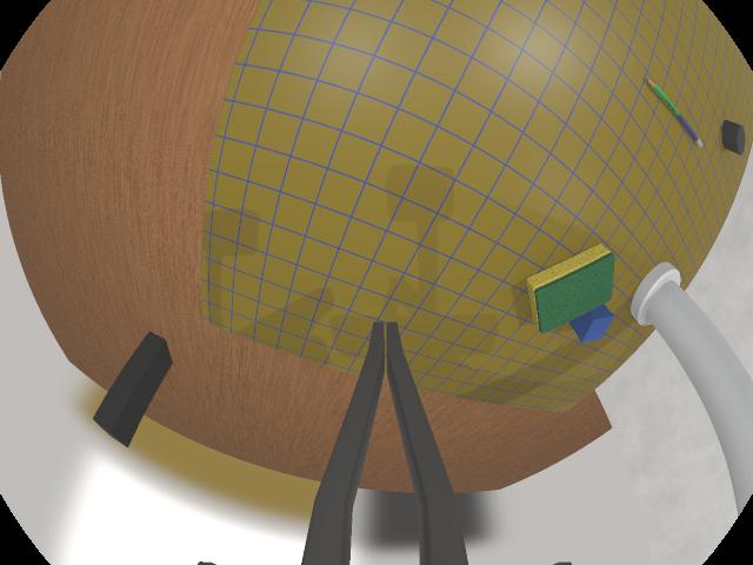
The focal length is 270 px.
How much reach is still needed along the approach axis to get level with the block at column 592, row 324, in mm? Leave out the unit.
47
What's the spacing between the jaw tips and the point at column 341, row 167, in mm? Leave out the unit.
114
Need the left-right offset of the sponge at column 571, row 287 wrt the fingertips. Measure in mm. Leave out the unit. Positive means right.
164
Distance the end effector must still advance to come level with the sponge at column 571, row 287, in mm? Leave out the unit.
57
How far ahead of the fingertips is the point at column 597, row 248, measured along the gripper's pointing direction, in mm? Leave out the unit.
75
